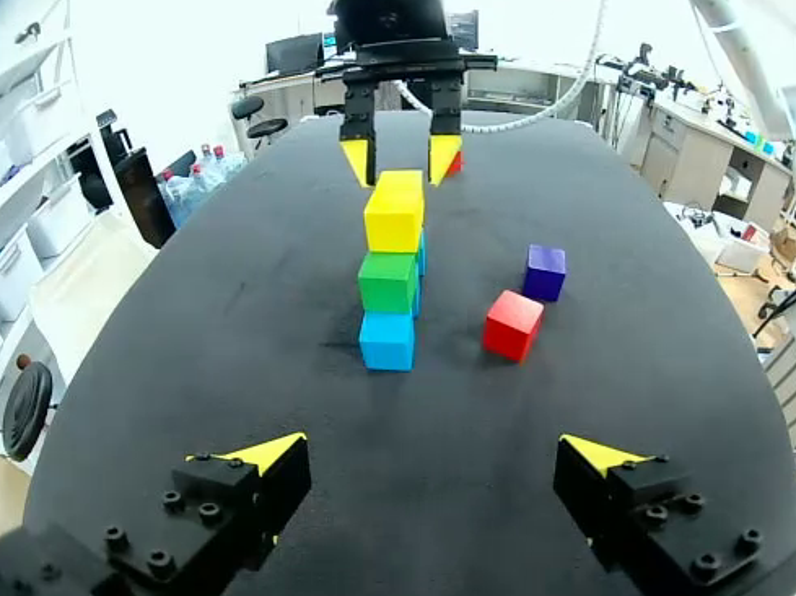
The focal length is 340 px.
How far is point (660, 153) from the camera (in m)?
1.540
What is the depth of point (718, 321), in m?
0.247
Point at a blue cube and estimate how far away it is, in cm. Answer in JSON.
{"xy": [388, 333], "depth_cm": 20.6}
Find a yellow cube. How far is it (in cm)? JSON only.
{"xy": [394, 210], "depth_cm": 19.1}
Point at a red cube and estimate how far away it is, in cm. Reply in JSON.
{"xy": [515, 316], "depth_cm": 21.4}
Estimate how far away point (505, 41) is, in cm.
206.9
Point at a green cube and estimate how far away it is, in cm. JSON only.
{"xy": [388, 279], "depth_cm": 19.7}
